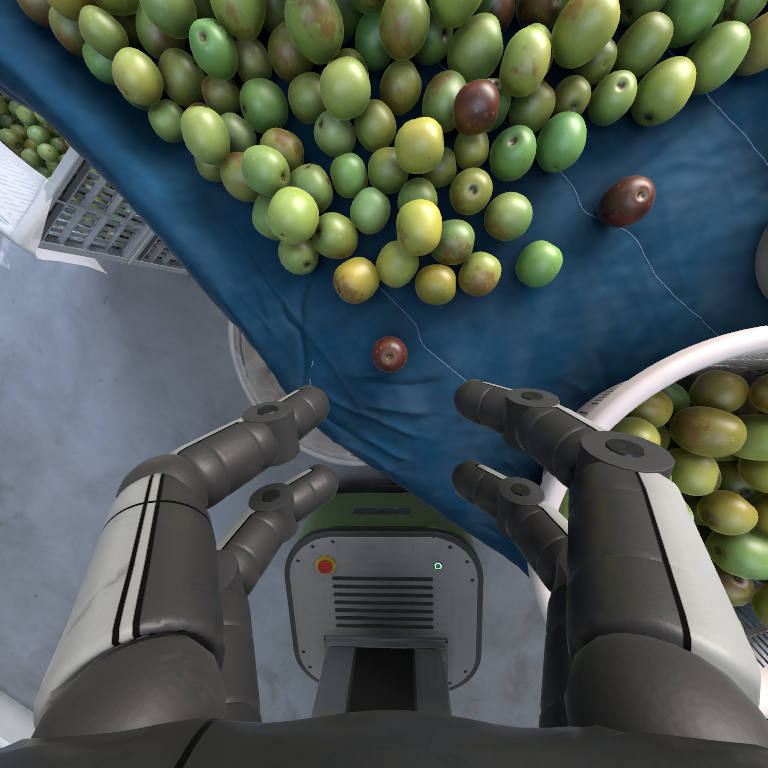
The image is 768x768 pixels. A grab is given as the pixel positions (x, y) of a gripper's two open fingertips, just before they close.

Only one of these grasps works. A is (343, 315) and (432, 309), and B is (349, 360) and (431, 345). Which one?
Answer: B

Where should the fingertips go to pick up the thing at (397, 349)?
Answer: [[362, 341], [418, 361]]

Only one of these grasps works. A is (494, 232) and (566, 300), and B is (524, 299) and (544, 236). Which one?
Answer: B

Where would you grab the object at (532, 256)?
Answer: [[503, 313], [559, 218]]

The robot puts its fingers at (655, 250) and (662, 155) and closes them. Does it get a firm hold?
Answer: No

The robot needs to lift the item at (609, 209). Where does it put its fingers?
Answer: [[601, 173], [625, 243]]

